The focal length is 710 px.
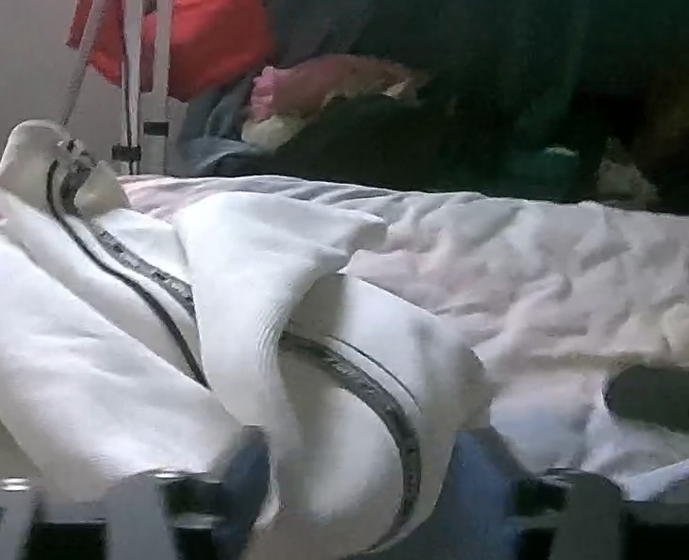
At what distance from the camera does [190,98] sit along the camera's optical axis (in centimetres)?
138.6

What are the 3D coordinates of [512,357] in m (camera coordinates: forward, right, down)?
(0.488, 0.118, 0.055)

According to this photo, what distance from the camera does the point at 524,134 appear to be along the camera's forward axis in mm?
1385

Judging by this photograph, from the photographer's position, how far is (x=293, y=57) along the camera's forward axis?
1.580 meters

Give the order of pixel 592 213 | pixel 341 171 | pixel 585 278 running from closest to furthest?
pixel 585 278
pixel 592 213
pixel 341 171

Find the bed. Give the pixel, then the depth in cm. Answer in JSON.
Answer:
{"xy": [646, 278], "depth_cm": 65.4}

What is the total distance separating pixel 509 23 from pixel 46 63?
115.2 centimetres

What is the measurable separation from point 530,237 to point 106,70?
97.9 centimetres

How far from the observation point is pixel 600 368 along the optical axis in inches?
19.44

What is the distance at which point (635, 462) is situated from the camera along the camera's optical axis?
0.380 metres

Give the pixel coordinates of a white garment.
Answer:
(193,335)

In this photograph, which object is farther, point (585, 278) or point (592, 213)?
point (592, 213)

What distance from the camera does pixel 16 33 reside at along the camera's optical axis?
5.040 feet

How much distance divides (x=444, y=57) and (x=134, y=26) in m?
0.834

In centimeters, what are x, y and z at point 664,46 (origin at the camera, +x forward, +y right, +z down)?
(173.3, 87.8, -64.4)

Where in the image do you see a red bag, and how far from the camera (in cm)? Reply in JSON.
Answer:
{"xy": [193, 24], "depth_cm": 129.9}

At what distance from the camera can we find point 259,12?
1330 millimetres

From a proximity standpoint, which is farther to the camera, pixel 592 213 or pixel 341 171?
pixel 341 171

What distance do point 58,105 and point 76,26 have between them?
0.367m

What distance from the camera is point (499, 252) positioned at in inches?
25.90
